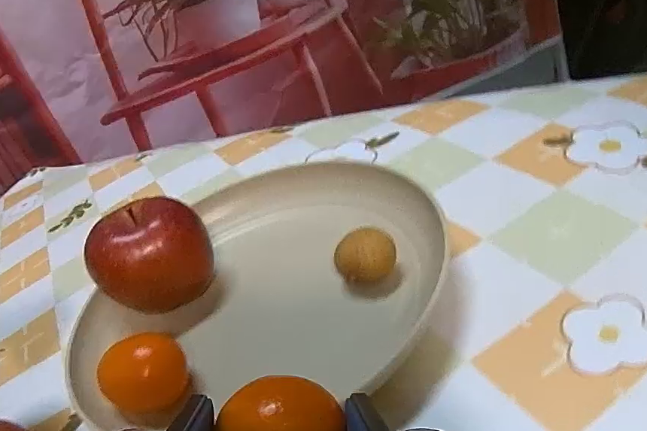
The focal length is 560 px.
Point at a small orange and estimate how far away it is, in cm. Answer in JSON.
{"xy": [144, 372], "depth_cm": 23.7}
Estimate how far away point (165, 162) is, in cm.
50.7
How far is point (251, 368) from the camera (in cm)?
25.4
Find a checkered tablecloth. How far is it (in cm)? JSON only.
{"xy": [644, 241], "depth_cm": 21.8}
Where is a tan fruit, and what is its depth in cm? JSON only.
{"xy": [366, 256], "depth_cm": 25.3}
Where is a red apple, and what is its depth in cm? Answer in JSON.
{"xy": [149, 253], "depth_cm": 27.5}
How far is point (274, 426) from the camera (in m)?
0.135
